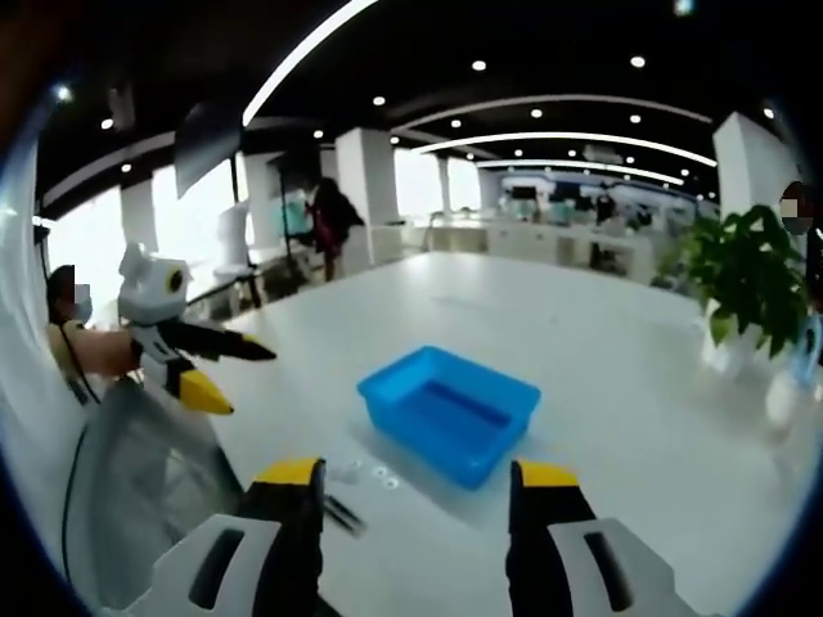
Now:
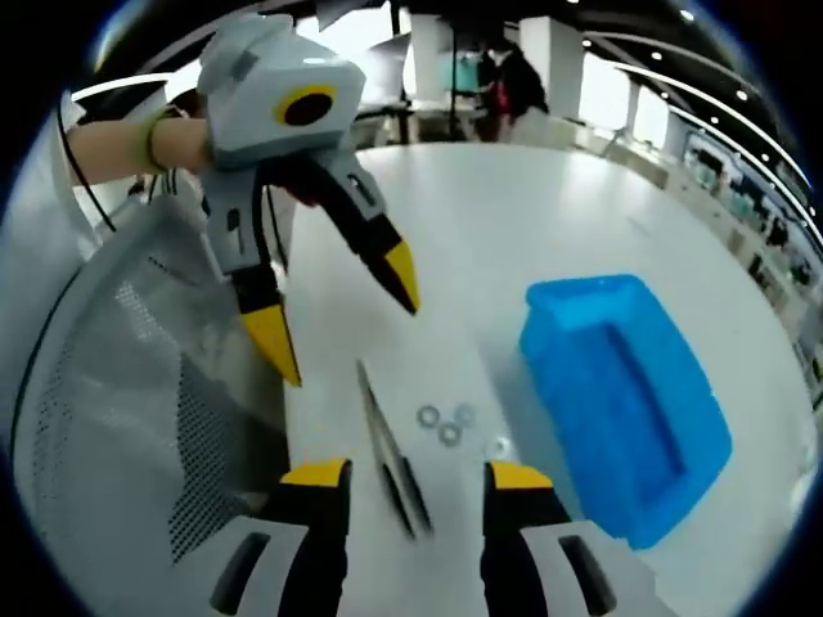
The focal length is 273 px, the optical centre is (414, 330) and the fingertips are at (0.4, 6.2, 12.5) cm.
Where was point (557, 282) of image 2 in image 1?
[374, 374]
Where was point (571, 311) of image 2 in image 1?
[393, 387]
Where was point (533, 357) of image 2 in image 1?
[381, 423]
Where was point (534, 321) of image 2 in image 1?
[370, 402]
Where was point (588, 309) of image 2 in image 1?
[406, 380]
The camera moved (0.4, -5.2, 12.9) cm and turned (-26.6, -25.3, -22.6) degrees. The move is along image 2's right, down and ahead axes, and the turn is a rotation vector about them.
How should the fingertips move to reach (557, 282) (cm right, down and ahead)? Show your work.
Same point in image 1: (374, 374)
Lens distortion: too large to triangulate
Depth by eye ≈ 16.3 cm
Right of the camera ≈ 9.6 cm
Down from the camera ≈ -3.2 cm
Offset = (right, down, depth) - fingertips = (9.6, -3.2, 16.3) - (0.4, 6.2, 12.5) = (9.2, -9.4, 3.8) cm
Between the fingers? no
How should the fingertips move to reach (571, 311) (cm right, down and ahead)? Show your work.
Same point in image 1: (393, 387)
Lens distortion: too large to triangulate
Depth by eye ≈ 17.9 cm
Right of the camera ≈ 11.7 cm
Down from the camera ≈ -1.4 cm
Offset = (right, down, depth) - fingertips = (11.7, -1.4, 17.9) - (0.4, 6.2, 12.5) = (11.3, -7.6, 5.4) cm
Between the fingers? no
